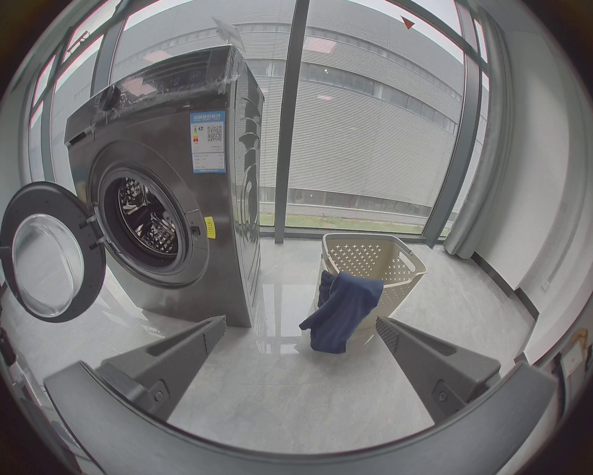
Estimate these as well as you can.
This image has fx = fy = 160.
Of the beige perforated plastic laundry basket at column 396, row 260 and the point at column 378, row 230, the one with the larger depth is the point at column 378, row 230.
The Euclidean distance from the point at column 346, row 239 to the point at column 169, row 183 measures 61.3cm.
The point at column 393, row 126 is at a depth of 89.1cm.
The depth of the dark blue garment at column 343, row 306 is 42.3cm.
